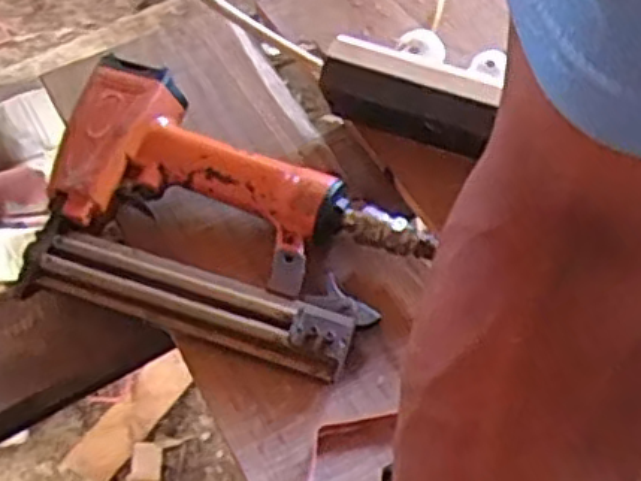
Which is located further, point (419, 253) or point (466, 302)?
point (419, 253)

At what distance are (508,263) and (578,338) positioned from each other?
34 millimetres

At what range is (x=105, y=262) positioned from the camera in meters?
0.556

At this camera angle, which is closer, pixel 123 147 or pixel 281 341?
pixel 281 341

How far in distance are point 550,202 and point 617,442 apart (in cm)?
9.3

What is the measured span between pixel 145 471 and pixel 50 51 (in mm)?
1130

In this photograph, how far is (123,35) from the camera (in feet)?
6.966

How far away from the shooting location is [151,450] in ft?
4.575

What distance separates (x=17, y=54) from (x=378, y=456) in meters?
1.849

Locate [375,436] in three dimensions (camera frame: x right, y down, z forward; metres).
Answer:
(0.031, 0.111, 0.506)

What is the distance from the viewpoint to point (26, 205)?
5.508 ft

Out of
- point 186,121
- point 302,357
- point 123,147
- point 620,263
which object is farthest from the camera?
point 186,121

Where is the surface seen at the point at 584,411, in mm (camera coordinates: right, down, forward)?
(88, 57, 296)

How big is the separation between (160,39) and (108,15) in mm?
1566

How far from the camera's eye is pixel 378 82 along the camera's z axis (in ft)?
2.010

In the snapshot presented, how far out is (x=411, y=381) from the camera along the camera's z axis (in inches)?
12.34

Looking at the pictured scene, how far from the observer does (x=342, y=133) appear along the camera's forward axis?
0.670 meters

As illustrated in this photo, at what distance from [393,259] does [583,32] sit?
345mm

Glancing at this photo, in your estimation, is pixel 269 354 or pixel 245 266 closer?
pixel 269 354

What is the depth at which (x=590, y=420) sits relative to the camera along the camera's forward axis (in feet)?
0.978

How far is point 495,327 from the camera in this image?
0.290m

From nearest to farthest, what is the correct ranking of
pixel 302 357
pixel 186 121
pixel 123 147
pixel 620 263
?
pixel 620 263, pixel 302 357, pixel 123 147, pixel 186 121

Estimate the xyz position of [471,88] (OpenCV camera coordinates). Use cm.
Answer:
(10.0, -10.0, 59.1)
